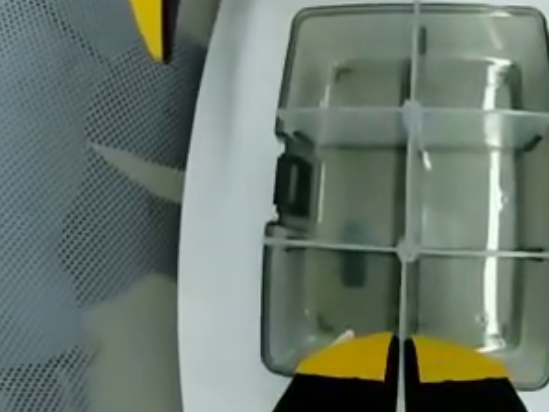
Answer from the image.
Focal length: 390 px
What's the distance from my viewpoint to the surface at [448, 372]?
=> Somewhere near 8.2 cm.
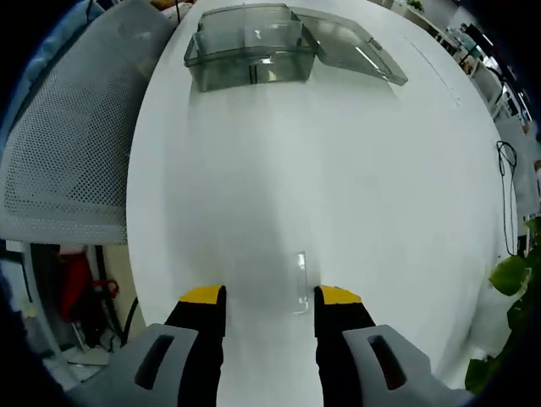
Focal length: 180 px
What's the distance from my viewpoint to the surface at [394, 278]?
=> Somewhere near 11.9 cm.
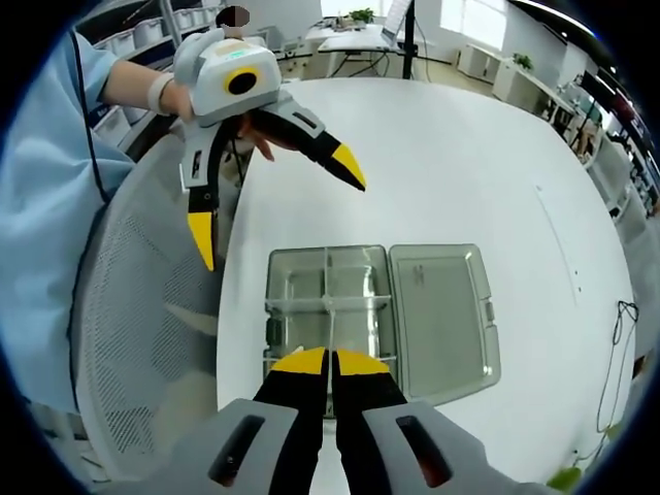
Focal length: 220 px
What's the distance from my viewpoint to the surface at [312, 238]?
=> Somewhere near 27.2 cm.
